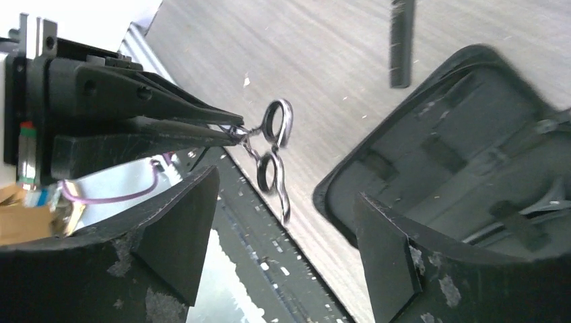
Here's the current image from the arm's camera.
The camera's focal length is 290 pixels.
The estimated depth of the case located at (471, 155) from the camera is 0.26 meters.
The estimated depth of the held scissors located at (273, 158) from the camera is 0.18 meters.
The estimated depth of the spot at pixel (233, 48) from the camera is 0.46 meters.
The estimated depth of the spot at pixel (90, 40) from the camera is 0.63 meters.
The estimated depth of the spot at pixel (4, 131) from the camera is 0.13 meters.
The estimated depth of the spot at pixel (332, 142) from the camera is 0.36 meters.
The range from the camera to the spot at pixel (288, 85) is 0.40 meters.
